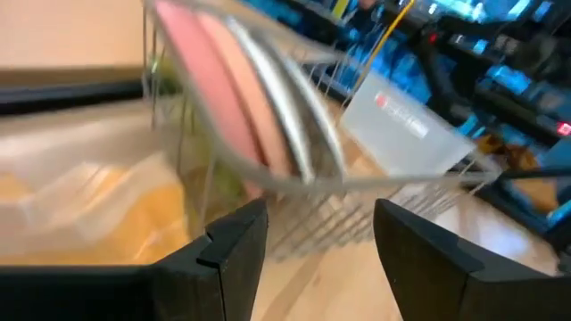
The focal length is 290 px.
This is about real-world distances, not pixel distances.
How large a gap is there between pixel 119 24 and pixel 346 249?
585 millimetres

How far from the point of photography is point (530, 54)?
0.45 meters

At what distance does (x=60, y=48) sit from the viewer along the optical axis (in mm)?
407

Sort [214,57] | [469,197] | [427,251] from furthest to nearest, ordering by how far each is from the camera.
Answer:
[469,197], [214,57], [427,251]

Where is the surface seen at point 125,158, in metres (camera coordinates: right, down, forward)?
(-0.175, -0.006, 0.308)

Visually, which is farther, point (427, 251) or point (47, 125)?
point (47, 125)

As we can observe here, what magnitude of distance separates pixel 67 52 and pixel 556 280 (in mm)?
536

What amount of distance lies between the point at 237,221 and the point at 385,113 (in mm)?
413

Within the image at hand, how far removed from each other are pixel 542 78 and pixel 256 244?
0.57m

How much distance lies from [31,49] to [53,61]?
0.03 metres

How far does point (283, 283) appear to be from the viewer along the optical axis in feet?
0.86

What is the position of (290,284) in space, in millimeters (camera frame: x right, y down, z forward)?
(2, 112, 267)

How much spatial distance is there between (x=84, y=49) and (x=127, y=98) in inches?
5.14

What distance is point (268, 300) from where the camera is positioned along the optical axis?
24.5 centimetres

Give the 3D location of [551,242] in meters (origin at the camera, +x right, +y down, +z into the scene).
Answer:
(0.589, 0.175, 0.638)

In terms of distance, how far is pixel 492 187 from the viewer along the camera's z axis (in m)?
0.70

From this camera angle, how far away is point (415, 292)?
0.254ft

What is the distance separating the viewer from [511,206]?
66.2 centimetres

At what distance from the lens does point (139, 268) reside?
0.04 metres

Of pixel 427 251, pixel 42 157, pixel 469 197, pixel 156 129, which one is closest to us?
pixel 427 251

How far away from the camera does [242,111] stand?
200mm

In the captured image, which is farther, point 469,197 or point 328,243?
point 469,197
